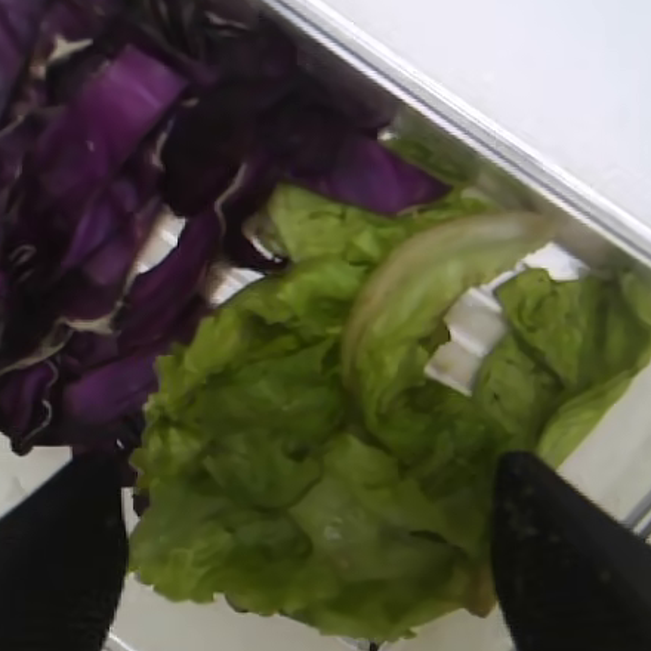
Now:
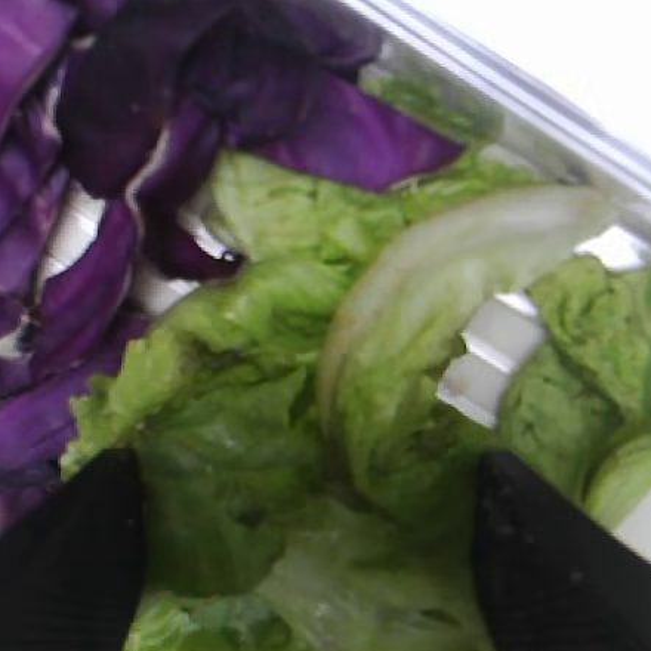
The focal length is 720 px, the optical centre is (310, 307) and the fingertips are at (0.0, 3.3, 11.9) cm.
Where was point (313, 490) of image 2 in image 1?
[336, 428]
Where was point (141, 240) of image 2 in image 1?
[222, 238]
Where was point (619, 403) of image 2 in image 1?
[560, 375]
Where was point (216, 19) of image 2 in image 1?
[289, 90]
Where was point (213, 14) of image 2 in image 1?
[286, 86]
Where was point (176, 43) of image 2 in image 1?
[259, 104]
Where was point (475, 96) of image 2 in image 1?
[461, 150]
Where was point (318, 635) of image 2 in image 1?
[332, 544]
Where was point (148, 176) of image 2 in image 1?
[229, 195]
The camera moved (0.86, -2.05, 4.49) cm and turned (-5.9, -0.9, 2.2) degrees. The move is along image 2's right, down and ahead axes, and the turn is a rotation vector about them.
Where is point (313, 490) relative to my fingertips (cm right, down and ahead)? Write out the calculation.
Same point in image 1: (336, 428)
Lens distortion: small
With the camera's turn undone = (336, 428) rotated by (5.9, 0.9, -2.2) degrees = (350, 352)
Parallax in y = 352 - 490 = -138 px
Pixels from centre = 352 - 307 = 45 px
Depth = (focal length * move down - pixels from centre * move ahead) / parallax = (720 * (-2.05) - 45 * 4.49) / (-138) = (-1476 - 202.05) / (-138) = -1678.05 / (-138) = 12.2 cm
Right of the camera = (x - centre x) * depth / focal length = (313 - 310) * 12.2 / 720 = 0.1 cm
Down from the camera = (y - centre y) * depth / focal length = (490 - 307) * 12.2 / 720 = 3.1 cm
From the fingertips = (right, down, depth) - fingertips = (0.1, 3.1, 12.2) - (0.0, 3.3, 11.9) = (0.1, -0.2, 0.3) cm
Between the fingers? yes
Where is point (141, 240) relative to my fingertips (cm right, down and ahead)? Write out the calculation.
Same point in image 1: (222, 238)
Lens distortion: small
With the camera's turn undone = (222, 238) rotated by (5.9, 0.9, -2.2) degrees = (228, 166)
Parallax in x = 228 - 141 = 87 px
Pixels from centre = 228 - 310 = -82 px
Depth = (focal length * move right - pixels from centre * move ahead) / parallax = (720 * 0.86 - (-82) * 4.49) / 87 = (619.2 - (-368.18)) / 87 = 987.38 / 87 = 11.3 cm
Right of the camera = (x - centre x) * depth / focal length = (141 - 310) * 11.3 / 720 = -2.7 cm
Down from the camera = (y - centre y) * depth / focal length = (240 - 307) * 11.3 / 720 = -1.1 cm
From the fingertips = (right, down, depth) - fingertips = (-2.7, -1.1, 11.3) - (0.0, 3.3, 11.9) = (-2.7, -4.4, -0.6) cm
Between the fingers? no
